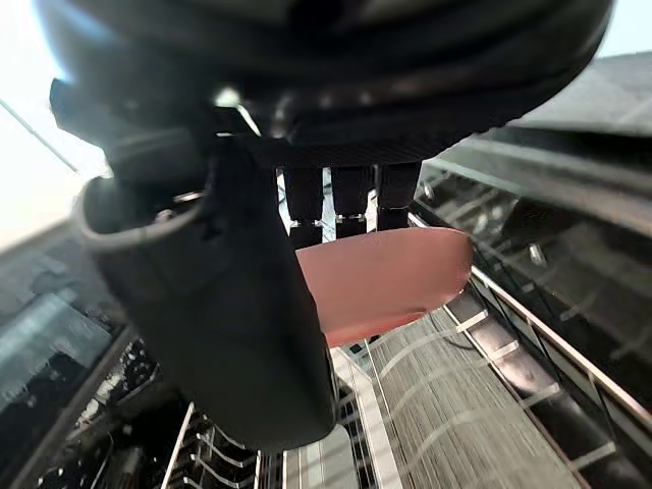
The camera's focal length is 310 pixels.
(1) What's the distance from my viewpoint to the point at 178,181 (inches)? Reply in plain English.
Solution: The distance between the lens and the point at 178,181 is 1.8in.
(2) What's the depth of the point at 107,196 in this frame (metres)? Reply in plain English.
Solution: The point at 107,196 lies at roughly 0.045m from the camera.
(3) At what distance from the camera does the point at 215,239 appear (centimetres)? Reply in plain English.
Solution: The point at 215,239 is at a depth of 4.7cm.
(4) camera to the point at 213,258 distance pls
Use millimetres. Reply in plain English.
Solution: The z-distance from the camera to the point at 213,258 is 48mm.
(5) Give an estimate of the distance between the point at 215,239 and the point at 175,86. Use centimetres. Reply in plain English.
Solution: A straight line from the point at 215,239 to the point at 175,86 would be 2.2cm long.
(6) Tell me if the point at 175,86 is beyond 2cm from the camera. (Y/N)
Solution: Y
